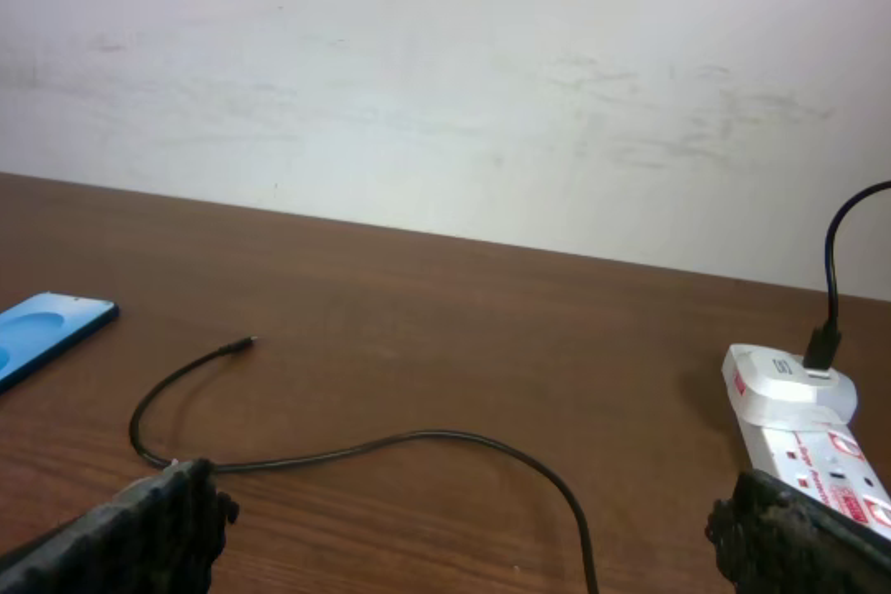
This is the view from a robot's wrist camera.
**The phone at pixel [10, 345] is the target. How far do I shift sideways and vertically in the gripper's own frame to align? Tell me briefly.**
Shift 33.9 cm left and 12.1 cm down.

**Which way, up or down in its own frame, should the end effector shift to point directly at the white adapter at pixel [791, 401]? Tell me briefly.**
Go down.

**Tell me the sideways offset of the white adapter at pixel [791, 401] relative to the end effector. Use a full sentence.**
To be in line with the white adapter at pixel [791, 401], the fingertips should slide 19.5 cm right.

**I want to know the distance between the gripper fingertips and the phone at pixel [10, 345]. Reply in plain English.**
Straight-line range from the fingertips to the phone at pixel [10, 345]: 44.4 cm.

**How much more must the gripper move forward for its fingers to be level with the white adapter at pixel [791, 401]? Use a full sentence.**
The gripper's remaining advance to be level with the white adapter at pixel [791, 401] is 20.5 cm.

